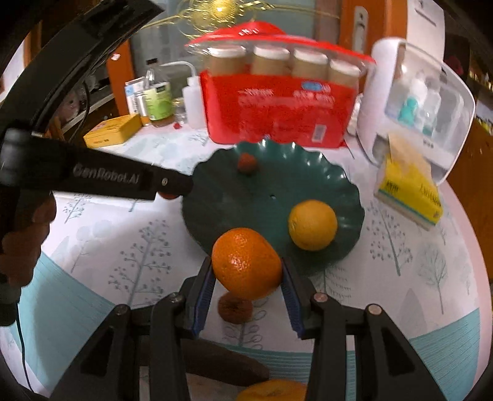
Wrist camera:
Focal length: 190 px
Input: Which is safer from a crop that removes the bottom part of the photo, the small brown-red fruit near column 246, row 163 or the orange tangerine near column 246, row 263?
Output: The small brown-red fruit.
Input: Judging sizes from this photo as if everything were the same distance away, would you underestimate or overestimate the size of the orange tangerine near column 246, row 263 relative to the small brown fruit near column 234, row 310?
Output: Overestimate.
